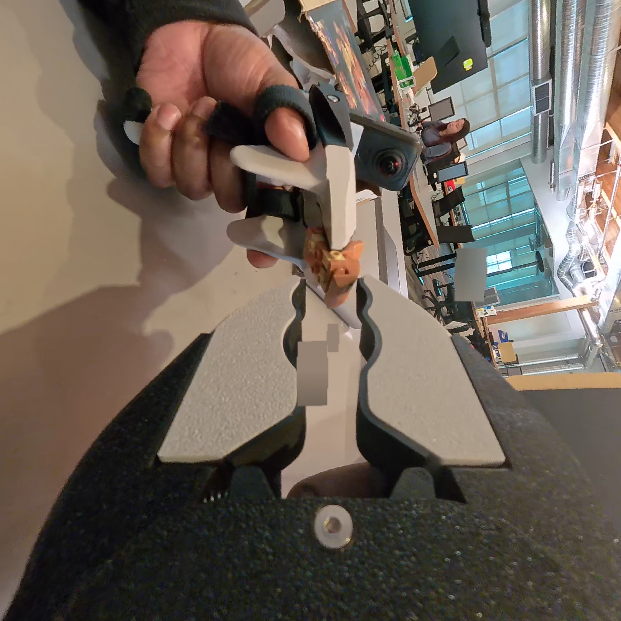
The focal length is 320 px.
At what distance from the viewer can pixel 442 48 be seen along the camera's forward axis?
9.711 ft

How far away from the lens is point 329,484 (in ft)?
0.930

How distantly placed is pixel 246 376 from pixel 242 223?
0.436 feet

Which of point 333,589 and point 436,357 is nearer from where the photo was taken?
point 333,589

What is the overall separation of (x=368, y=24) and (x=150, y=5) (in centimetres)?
465.6

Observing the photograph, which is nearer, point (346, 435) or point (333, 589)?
point (333, 589)

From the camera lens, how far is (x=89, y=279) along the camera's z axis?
0.594 feet

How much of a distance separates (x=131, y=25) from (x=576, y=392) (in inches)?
27.56

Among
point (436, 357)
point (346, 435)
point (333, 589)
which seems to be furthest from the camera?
point (346, 435)

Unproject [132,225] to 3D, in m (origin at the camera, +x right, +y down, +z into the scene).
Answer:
(-0.109, -0.053, 0.208)

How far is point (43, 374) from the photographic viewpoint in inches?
6.13

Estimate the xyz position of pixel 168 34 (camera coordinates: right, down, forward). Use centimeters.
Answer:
(-7.9, -15.6, 18.6)

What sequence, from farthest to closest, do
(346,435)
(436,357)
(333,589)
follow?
(346,435) → (436,357) → (333,589)

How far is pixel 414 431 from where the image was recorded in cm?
6.8

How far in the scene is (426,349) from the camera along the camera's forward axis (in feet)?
0.288

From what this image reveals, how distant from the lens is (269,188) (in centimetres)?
20.6

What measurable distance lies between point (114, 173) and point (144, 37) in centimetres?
7.8

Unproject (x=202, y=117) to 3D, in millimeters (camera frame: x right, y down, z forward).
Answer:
(-58, -105, 180)

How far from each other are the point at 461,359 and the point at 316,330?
276 mm

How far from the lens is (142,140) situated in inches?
7.22

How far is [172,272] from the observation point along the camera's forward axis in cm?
22.5

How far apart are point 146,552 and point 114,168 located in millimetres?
222
